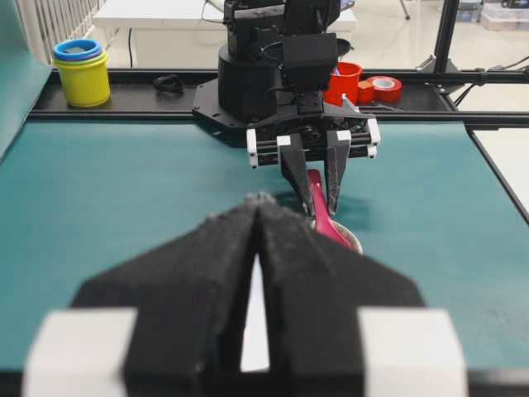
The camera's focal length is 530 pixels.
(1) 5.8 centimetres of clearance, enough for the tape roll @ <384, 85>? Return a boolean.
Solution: true
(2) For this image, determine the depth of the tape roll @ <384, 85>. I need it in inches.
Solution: ~34.3 inches
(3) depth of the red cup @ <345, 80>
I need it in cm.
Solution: ~81.0 centimetres
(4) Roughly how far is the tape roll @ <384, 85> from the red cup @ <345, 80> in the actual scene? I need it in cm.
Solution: ~9.7 centimetres
